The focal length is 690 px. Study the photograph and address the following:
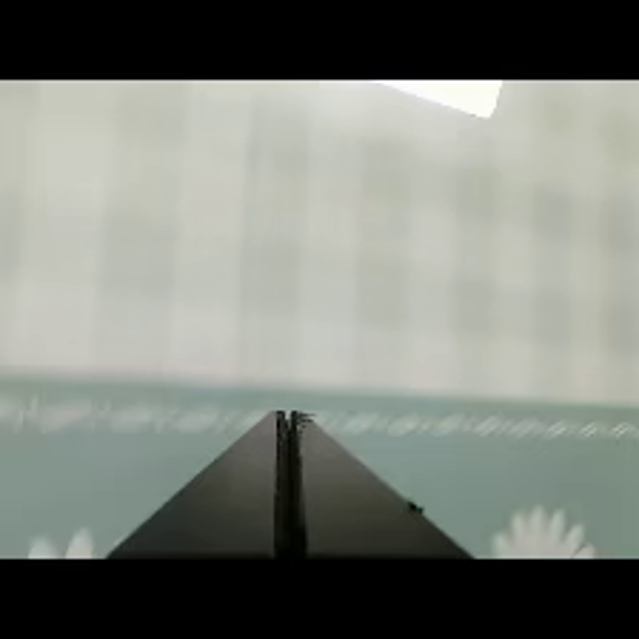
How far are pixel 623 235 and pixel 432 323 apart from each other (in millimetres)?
219

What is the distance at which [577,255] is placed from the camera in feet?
1.728

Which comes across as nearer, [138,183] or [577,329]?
[138,183]

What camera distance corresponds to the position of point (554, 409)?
0.496m

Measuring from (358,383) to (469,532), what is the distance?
0.413ft

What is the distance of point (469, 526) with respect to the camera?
1.455ft

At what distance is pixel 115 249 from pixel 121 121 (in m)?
0.067

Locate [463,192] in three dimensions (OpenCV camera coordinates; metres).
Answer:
(0.114, -0.095, 0.471)

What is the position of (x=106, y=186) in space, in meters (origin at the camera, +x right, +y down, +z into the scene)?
(-0.097, -0.073, 0.349)

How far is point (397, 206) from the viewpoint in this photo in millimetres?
442

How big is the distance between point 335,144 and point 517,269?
0.552 feet

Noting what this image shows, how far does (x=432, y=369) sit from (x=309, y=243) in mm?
117

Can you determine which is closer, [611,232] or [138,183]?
[138,183]

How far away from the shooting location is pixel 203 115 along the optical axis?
37.8cm

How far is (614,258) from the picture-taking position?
548mm

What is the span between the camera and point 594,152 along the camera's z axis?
547 mm

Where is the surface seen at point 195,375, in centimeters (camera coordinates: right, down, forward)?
(-5.5, 2.4, 36.6)

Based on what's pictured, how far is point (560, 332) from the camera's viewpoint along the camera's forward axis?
50.8 cm

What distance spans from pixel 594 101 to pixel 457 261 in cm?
21.2

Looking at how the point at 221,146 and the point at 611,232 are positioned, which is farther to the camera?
the point at 611,232

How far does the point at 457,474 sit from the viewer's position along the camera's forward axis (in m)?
0.445
